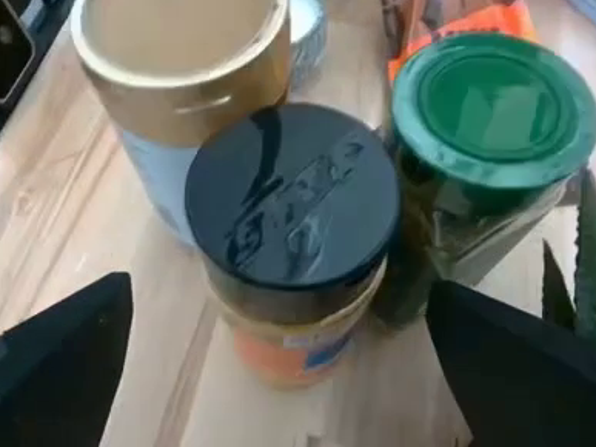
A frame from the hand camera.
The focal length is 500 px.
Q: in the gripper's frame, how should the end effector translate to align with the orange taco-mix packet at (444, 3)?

0.092 metres to the right, 0.066 metres up

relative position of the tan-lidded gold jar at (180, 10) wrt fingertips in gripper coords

0.026 metres to the left, 0.060 metres up, 0.053 metres forward

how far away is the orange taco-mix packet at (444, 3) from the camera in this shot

0.246 metres

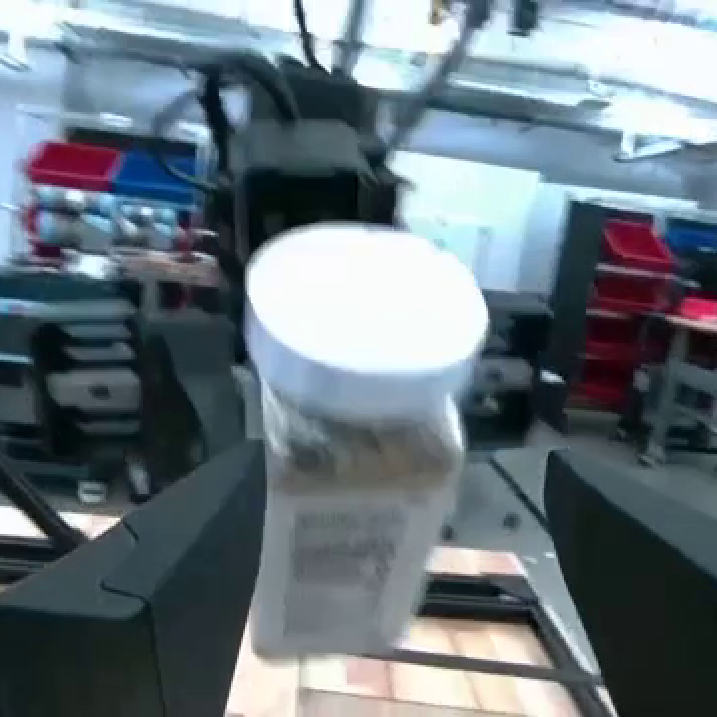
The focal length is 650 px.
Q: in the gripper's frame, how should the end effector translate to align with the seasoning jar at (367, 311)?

0.007 metres to the left, 0.023 metres up

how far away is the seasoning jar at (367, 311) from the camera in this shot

0.117 metres

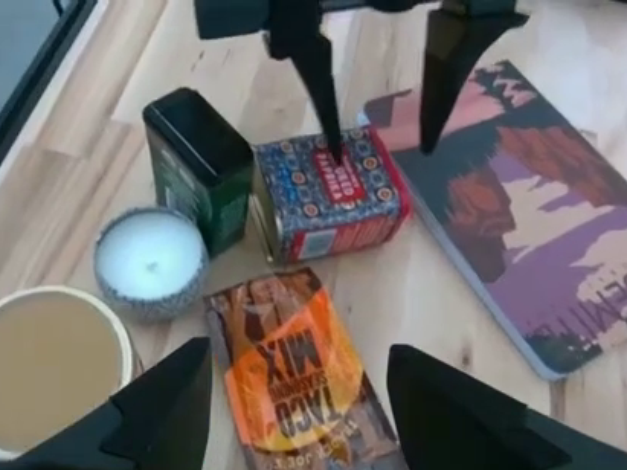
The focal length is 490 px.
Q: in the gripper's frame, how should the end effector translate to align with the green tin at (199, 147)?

0.039 metres to the left, 0.031 metres up

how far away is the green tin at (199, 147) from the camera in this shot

0.237 metres

